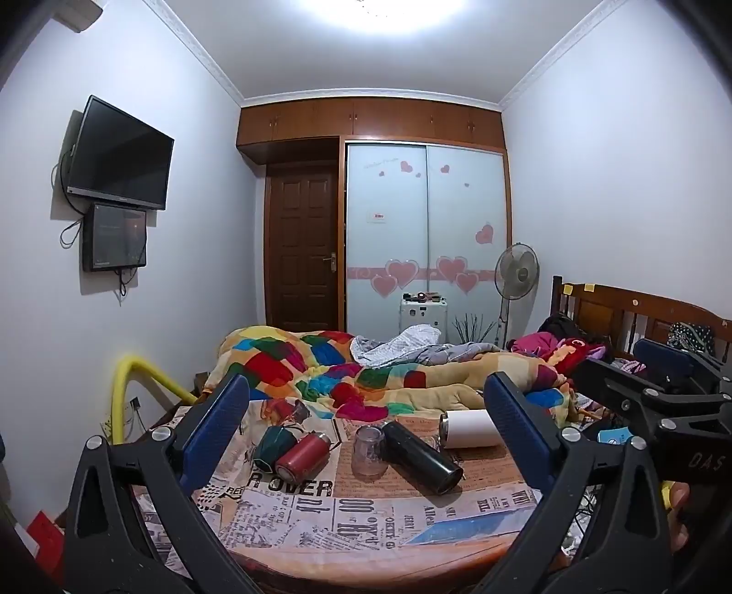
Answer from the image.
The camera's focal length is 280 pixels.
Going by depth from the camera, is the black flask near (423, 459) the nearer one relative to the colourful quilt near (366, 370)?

yes

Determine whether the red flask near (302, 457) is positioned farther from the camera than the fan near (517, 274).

no

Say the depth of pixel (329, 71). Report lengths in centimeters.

The camera is 180.3 centimeters from pixel (329, 71).

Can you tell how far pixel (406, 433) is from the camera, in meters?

The depth is 0.504 meters.

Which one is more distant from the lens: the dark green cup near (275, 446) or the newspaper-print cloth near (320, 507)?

It would be the dark green cup.

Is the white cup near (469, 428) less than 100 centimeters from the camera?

yes

